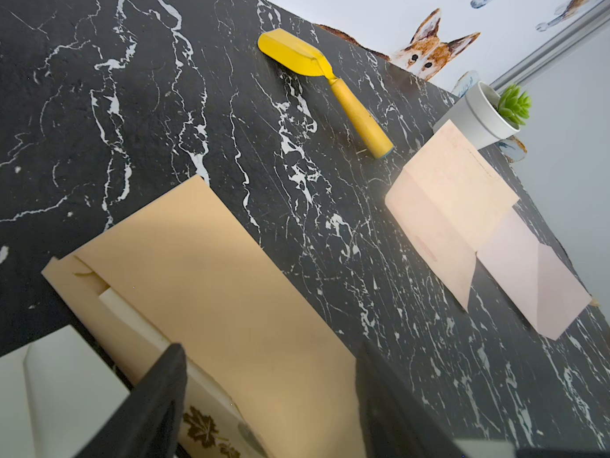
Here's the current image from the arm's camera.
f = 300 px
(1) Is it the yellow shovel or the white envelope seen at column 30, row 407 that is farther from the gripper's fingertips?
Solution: yellow shovel
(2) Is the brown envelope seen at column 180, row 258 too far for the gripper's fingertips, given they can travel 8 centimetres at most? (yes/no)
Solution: Yes.
